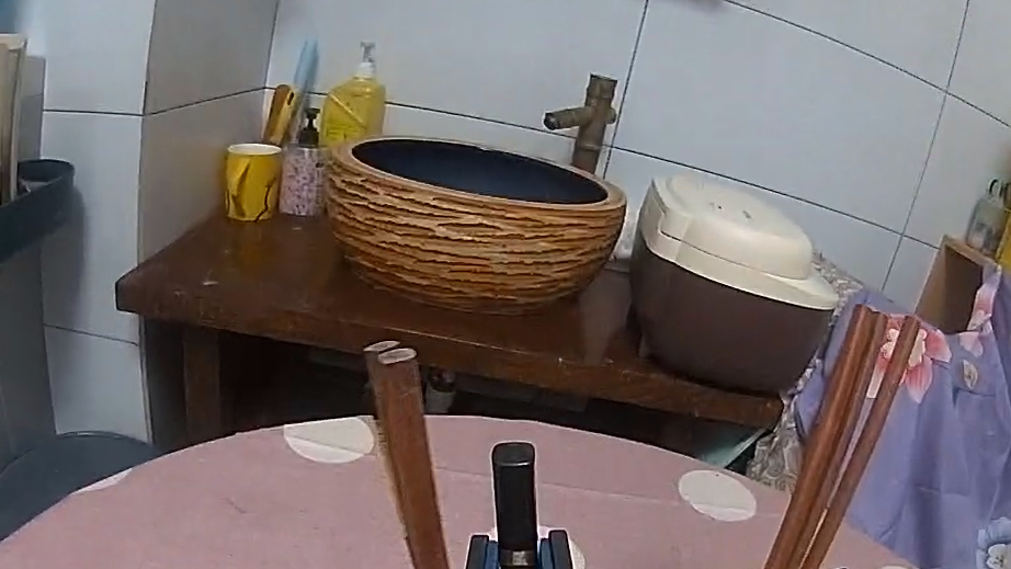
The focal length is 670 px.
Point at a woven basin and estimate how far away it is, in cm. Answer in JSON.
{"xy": [441, 222], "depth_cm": 69.1}
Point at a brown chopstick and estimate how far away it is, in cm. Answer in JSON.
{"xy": [393, 365], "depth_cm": 13.2}
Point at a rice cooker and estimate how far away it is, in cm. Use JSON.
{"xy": [734, 306], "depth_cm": 67.2}
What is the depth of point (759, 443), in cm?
78.2
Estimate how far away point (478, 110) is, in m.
1.045
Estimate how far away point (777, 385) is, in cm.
74.9
